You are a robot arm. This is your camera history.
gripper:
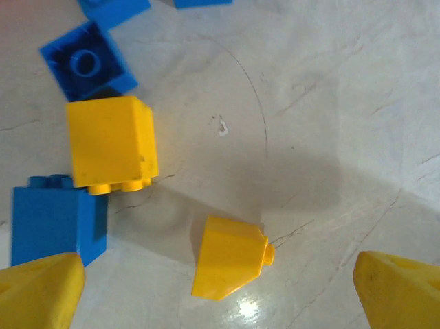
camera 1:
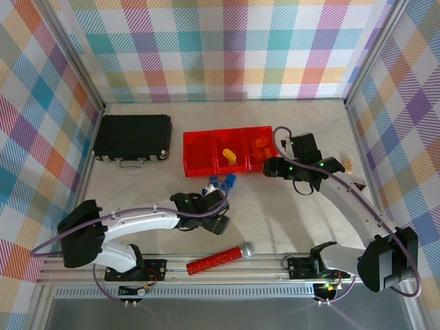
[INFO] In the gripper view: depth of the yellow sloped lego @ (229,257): 120 mm
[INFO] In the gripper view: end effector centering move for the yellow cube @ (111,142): 47 mm left; 29 mm up
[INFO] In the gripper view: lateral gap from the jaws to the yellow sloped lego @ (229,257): 5 mm right
